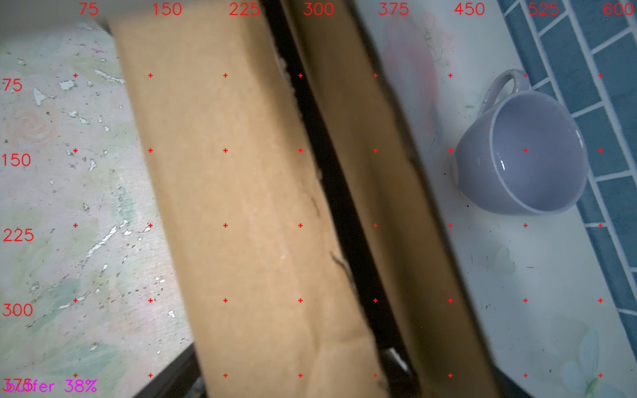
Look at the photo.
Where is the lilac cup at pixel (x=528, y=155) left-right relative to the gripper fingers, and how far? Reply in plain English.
That's 24.4 cm right.
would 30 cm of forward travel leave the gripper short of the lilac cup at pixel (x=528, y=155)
nope
